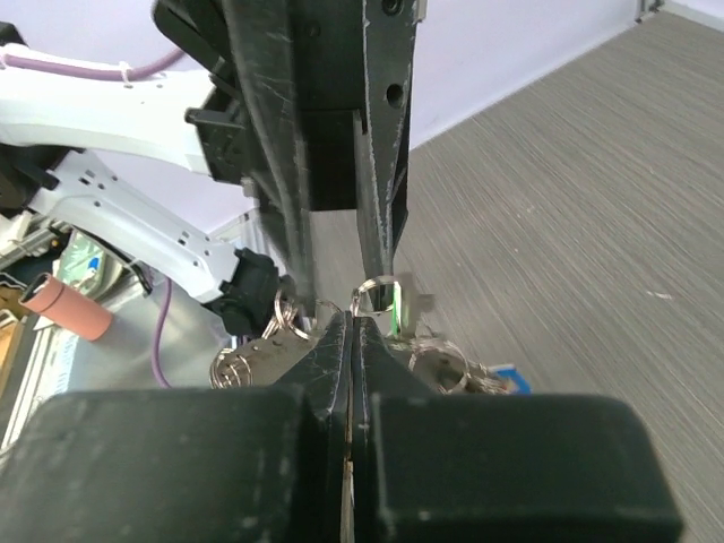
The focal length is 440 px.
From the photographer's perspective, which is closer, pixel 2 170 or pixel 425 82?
pixel 2 170

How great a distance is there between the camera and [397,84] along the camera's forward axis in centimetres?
17.2

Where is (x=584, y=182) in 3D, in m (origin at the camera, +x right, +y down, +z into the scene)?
(0.283, -0.113, 0.564)

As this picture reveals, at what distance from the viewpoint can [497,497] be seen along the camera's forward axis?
0.030 m

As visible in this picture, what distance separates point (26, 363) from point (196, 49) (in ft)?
2.907

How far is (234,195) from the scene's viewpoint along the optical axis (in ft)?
2.694

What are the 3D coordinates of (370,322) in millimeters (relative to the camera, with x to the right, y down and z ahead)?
(2, 15, 128)

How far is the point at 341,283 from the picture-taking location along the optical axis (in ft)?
2.099

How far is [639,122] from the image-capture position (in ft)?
1.919

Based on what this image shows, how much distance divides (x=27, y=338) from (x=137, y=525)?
44.57 inches

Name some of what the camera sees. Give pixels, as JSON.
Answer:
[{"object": "small wire ring", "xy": [378, 292]}]

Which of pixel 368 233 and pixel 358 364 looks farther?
pixel 368 233

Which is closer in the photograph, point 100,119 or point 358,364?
point 358,364

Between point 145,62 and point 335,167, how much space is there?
0.500m

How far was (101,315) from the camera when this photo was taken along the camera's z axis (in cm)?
80.8

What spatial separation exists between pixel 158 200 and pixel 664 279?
755mm

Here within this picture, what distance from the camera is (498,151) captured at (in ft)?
2.179

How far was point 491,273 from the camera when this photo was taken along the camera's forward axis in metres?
0.544
